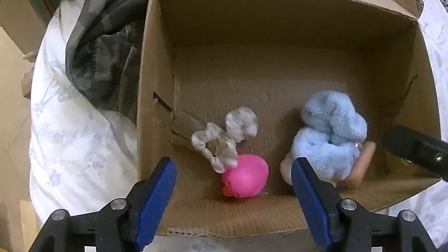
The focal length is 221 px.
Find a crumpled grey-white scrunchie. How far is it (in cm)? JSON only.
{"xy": [227, 138], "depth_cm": 20.3}
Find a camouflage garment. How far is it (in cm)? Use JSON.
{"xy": [107, 44], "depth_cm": 22.2}
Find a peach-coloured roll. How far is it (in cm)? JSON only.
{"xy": [363, 163], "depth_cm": 21.0}
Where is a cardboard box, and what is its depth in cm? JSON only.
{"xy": [150, 80], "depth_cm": 15.2}
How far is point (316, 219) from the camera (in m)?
0.075
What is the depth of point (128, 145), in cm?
22.5
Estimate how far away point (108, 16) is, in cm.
22.7
